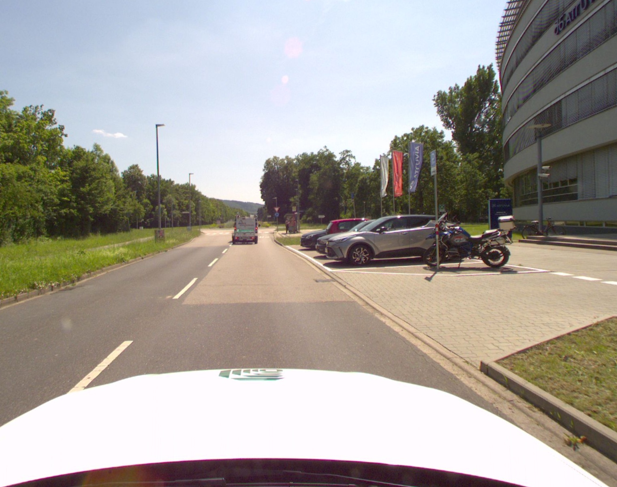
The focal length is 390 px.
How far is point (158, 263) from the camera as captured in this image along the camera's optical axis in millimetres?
15323

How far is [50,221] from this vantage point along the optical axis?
32495mm

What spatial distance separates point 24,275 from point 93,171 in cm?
3271

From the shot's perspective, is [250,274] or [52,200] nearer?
[250,274]

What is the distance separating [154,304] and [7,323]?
246 cm

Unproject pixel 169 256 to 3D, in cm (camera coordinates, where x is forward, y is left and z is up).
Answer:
(1930, 720, -69)

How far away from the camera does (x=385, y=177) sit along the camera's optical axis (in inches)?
1554

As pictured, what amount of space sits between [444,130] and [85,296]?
141 ft

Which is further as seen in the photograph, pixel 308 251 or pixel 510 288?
pixel 308 251

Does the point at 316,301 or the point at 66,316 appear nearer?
the point at 66,316

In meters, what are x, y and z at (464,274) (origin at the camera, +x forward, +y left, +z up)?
(10.64, -3.74, -0.72)

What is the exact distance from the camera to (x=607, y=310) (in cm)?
660

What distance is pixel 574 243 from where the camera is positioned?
1666 centimetres

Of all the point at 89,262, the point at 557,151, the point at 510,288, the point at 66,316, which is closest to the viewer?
the point at 66,316

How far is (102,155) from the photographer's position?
131ft

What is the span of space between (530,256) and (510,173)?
27.7 m

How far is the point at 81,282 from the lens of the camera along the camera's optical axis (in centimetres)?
1081

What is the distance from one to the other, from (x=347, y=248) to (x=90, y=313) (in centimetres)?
820

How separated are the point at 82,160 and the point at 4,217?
1828cm

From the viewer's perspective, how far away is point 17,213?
81.1ft

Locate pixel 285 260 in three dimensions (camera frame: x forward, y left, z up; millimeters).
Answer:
(15583, 1019, -647)

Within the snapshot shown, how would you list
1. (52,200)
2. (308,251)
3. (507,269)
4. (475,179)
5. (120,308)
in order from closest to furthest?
(120,308) < (507,269) < (308,251) < (52,200) < (475,179)

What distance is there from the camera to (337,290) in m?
9.05
